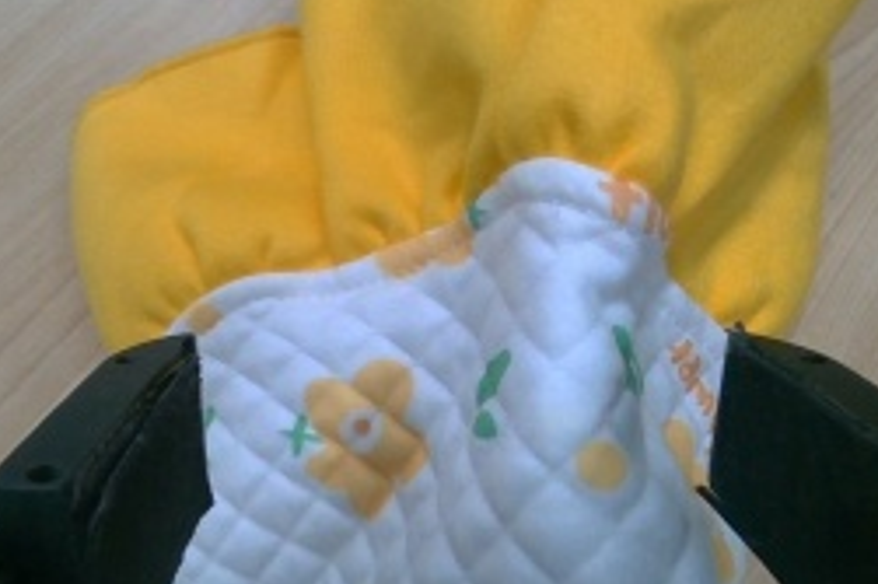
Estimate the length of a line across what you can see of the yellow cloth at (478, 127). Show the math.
Actual span: about 19.3 cm
Endpoints: (80, 136), (824, 120)
Span in the image = sqrt((824 - 80)^2 + (136 - 120)^2) = 744 px
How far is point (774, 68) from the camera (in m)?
0.16
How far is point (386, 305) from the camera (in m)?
0.16
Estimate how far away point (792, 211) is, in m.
0.18
